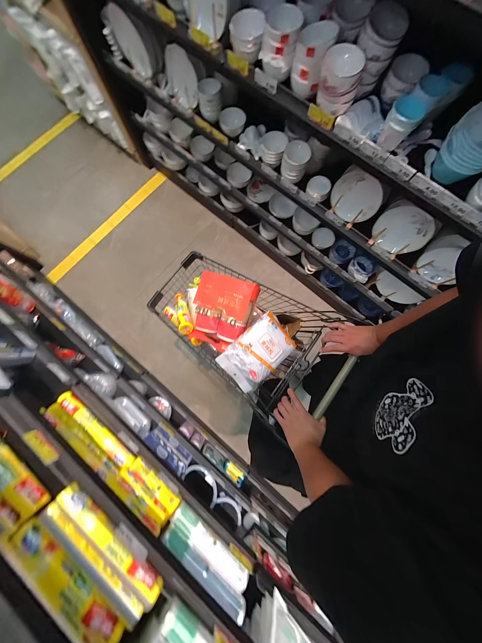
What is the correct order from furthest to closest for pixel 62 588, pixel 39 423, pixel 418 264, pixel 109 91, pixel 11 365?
pixel 109 91, pixel 418 264, pixel 11 365, pixel 39 423, pixel 62 588

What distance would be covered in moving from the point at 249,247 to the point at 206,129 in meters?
0.734

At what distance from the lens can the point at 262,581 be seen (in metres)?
0.658

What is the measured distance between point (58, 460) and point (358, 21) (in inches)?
61.43

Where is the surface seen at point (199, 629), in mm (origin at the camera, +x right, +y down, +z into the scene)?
(-89, 669, 448)

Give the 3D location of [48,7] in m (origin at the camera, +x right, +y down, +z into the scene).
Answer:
(-0.986, -1.610, 1.056)

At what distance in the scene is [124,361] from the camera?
1351mm

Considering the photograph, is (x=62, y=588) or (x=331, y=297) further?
(x=331, y=297)

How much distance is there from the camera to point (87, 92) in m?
1.379

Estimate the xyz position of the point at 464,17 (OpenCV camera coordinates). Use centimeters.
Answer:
(62.3, -84.8, 57.5)

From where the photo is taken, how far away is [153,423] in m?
0.997

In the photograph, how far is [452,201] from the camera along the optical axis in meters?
0.639

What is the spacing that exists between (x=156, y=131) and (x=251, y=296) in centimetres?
151.0

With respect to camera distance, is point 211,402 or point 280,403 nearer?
point 280,403

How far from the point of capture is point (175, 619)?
0.438m

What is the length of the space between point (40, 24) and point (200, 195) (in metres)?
1.188

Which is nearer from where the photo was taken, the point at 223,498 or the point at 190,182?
the point at 223,498

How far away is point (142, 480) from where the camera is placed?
693 millimetres

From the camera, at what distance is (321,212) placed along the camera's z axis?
38.35 inches

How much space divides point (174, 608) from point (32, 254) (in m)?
2.262

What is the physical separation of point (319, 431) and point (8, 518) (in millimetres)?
761

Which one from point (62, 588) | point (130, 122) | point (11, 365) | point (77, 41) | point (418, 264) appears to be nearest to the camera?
point (62, 588)

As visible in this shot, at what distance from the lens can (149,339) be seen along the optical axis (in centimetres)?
156.7
